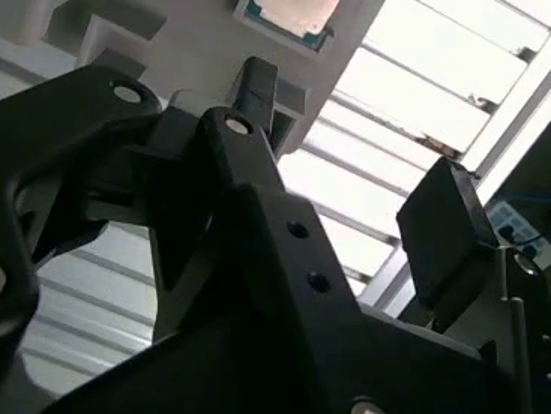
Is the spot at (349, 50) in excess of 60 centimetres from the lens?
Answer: no
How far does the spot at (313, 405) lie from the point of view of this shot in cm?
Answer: Its depth is about 6.2 centimetres.
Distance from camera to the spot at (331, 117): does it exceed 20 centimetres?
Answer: yes
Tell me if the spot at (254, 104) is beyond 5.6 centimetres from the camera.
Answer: yes
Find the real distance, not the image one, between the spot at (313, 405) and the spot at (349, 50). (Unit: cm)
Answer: Around 31.4 centimetres.
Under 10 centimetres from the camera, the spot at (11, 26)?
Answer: no
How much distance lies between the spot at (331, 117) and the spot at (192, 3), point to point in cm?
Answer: 11.2 centimetres or so.
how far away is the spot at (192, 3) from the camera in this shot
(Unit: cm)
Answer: Roughly 34.3 centimetres from the viewpoint.
